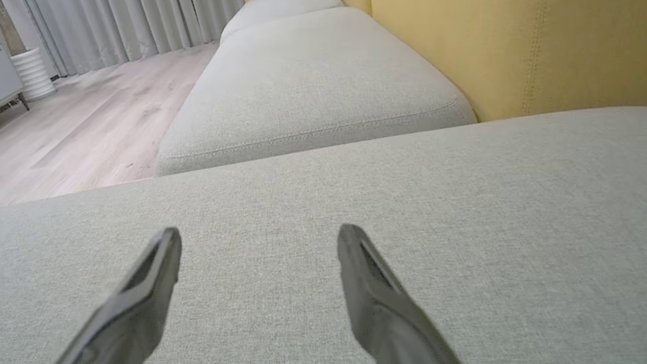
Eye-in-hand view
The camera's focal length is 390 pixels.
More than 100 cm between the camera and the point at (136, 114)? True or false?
true
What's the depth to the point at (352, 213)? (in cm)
Approximately 34.7 cm.
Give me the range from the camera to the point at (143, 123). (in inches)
Looks like 74.4 in.
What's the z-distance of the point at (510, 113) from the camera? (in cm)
The depth is 64.5 cm.
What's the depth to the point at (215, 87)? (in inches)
The depth is 33.5 in.
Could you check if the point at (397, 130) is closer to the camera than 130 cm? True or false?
true
